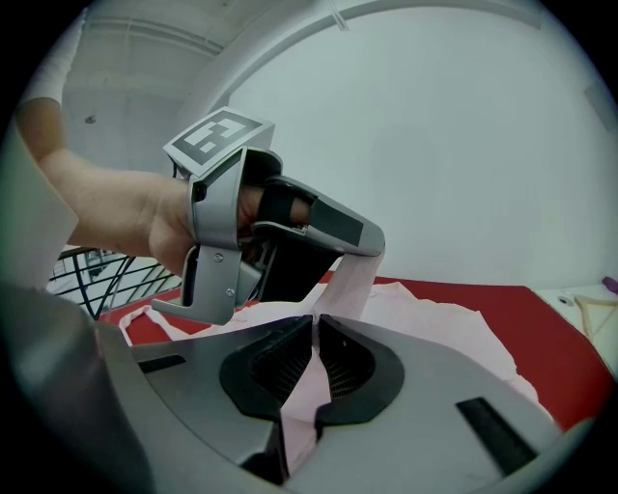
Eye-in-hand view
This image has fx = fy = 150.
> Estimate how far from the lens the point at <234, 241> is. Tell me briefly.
From the lens, the point at <234, 241> is about 9.0cm away.
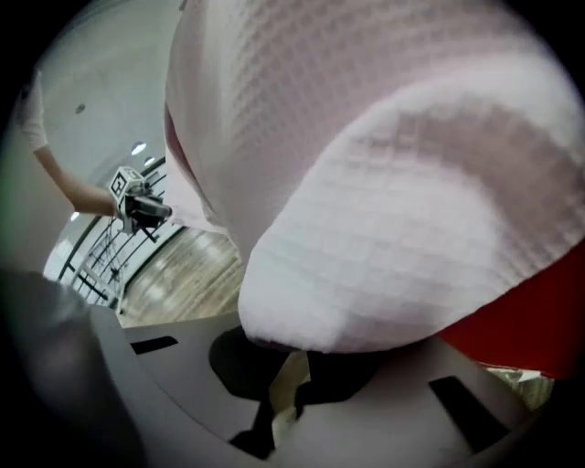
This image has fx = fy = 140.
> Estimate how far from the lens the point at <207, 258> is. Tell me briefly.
From the lens, the point at <207, 258> is about 107.5cm away.
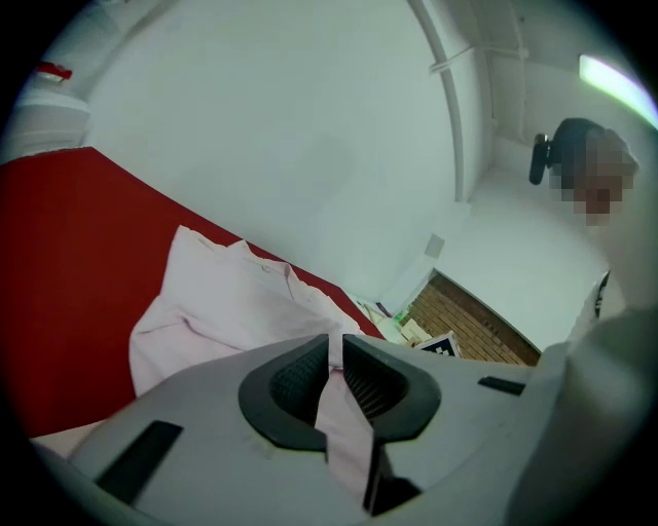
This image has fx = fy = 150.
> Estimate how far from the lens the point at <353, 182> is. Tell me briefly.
From the lens, the point at <353, 182> is about 59.3cm away.
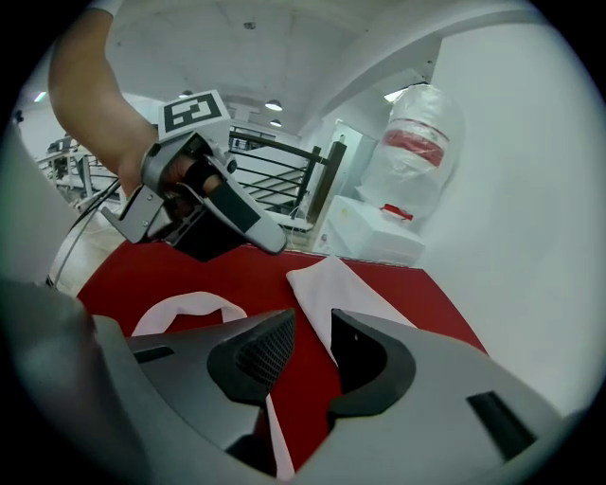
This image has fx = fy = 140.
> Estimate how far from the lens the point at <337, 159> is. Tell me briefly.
From the lens, the point at <337, 159> is about 155.2cm away.
